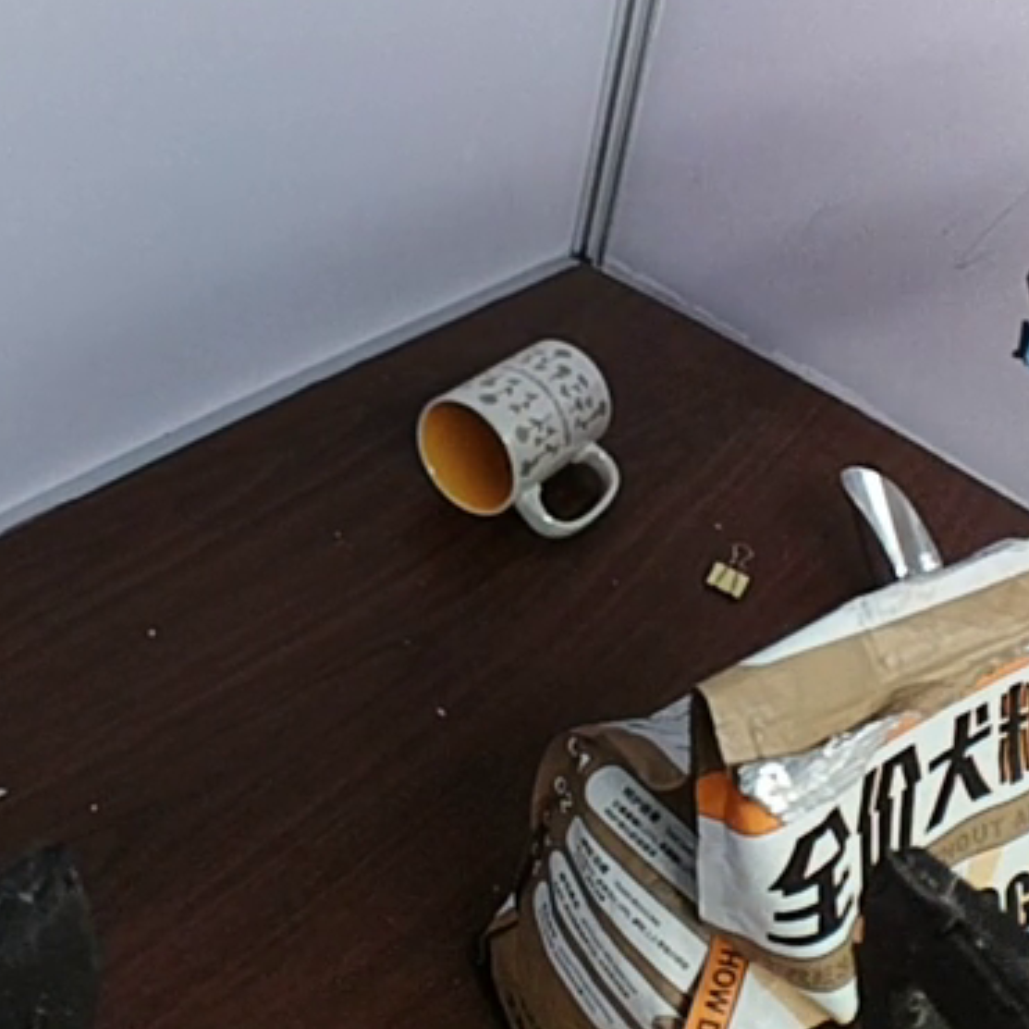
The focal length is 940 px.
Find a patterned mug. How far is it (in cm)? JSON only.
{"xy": [528, 417], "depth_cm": 61.1}
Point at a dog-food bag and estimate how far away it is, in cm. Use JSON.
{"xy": [711, 833], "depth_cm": 23.4}
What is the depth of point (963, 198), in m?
0.726
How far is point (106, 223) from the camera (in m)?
0.566
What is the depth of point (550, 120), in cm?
86.9
